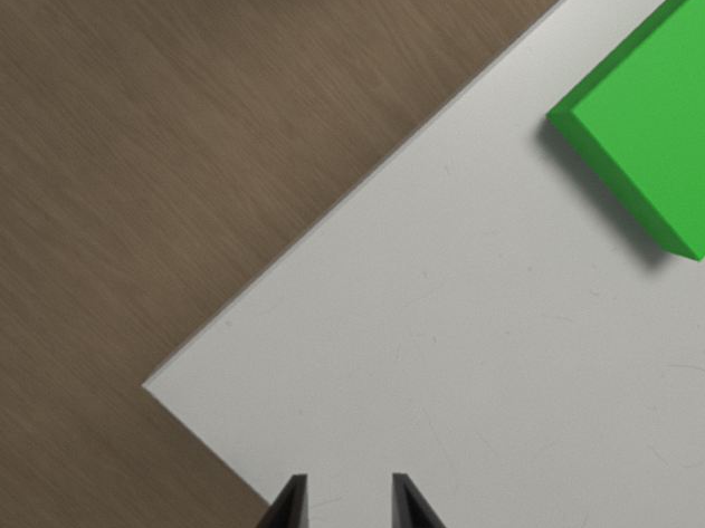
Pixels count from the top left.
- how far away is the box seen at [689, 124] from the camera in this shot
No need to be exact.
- Approximately 255 millimeters
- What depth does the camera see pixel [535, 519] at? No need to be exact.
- Approximately 323 millimeters
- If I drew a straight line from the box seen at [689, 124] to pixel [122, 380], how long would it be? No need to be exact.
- Approximately 1203 millimeters
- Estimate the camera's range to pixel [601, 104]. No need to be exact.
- Approximately 252 millimeters
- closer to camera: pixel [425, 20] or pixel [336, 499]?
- Pixel [336, 499]
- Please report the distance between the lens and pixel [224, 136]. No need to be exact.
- Approximately 1165 millimeters
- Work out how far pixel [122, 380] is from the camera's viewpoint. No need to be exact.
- Approximately 1250 millimeters
